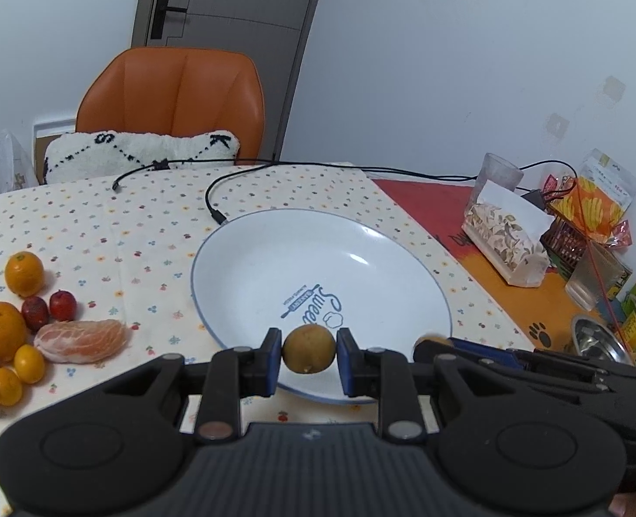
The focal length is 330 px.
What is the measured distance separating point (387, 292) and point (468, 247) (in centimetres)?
23.0

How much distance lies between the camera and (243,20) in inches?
47.74

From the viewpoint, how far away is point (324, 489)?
1.72 inches

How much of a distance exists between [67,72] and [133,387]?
1.62 meters

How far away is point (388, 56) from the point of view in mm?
1017

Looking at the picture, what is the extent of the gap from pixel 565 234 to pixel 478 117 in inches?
17.43

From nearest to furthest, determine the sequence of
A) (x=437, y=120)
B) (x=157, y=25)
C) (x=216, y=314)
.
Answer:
1. (x=216, y=314)
2. (x=437, y=120)
3. (x=157, y=25)

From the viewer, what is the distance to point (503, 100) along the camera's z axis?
707 millimetres

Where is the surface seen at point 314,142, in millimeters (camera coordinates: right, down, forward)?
(-13, -563, 1504)

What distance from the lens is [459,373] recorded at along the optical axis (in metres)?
0.09

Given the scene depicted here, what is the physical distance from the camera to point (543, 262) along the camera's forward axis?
1.263ft

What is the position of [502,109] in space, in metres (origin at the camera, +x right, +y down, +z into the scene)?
(0.510, -0.409, 0.718)

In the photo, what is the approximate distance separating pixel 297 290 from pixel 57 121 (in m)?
1.55

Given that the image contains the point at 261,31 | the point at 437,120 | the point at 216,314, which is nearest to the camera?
the point at 216,314

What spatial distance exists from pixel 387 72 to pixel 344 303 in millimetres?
1086

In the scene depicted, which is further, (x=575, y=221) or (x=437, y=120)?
(x=437, y=120)

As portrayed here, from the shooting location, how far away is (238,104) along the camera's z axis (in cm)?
66.4

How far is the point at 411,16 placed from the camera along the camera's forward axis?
87.8 cm

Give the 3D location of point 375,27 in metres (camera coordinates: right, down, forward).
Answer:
(0.234, -0.912, 1.032)

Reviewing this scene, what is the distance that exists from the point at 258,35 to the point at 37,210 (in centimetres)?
146.5

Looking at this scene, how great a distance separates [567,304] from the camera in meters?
0.41

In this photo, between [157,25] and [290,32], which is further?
[290,32]
